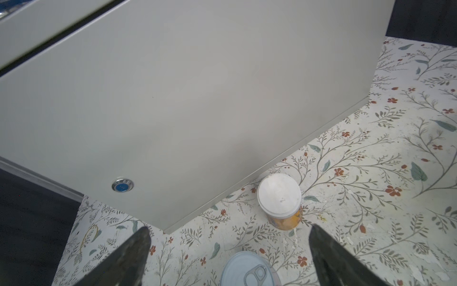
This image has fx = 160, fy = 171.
fingertips to the plain white lid at x=280, y=192 along approach axis - 12.7cm
end effector lateral offset to the plain white lid at x=280, y=192 - 8.1cm to the right
